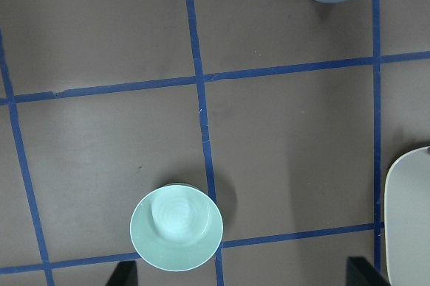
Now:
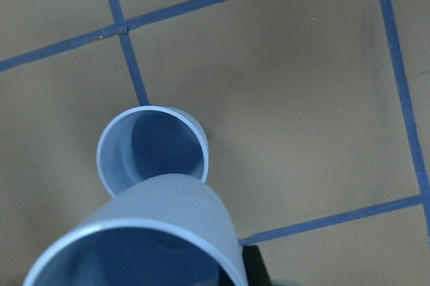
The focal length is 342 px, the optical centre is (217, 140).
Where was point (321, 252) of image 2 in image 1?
[118, 111]
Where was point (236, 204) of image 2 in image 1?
[53, 62]
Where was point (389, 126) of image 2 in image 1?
[176, 18]
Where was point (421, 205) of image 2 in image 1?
[195, 84]
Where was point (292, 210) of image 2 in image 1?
[98, 74]
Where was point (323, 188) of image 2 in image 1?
[123, 59]
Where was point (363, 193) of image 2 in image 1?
[153, 68]
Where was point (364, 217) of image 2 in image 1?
[153, 87]
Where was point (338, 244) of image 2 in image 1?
[132, 107]
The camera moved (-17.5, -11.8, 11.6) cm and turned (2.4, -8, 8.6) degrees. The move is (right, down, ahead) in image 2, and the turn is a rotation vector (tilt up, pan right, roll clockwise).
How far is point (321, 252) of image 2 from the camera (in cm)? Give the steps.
In image 1: (118, 111)
Lens distortion: small
Without the rotation = (118, 111) rotated by (-2.4, 8, -8.6) degrees = (166, 137)
Parallax in x = 166 - 321 = -155 px
Pixels from centre = 166 - 217 = -51 px
Depth = (focal length * move right - pixels from centre * move ahead) / parallax = (342 * (-17.5) - (-51) * 11.6) / (-155) = (-5985 - (-591.6)) / (-155) = -5393.4 / (-155) = 34.8 cm
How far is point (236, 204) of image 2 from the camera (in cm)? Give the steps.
In image 1: (53, 62)
Lens distortion: small
Without the rotation = (53, 62) rotated by (-2.4, 8, -8.6) degrees = (101, 101)
Parallax in x = 101 - 236 = -135 px
Pixels from centre = 101 - 217 = -116 px
Depth = (focal length * move right - pixels from centre * move ahead) / parallax = (342 * (-17.5) - (-116) * 11.6) / (-135) = (-5985 - (-1345.6)) / (-135) = -4639.4 / (-135) = 34.4 cm
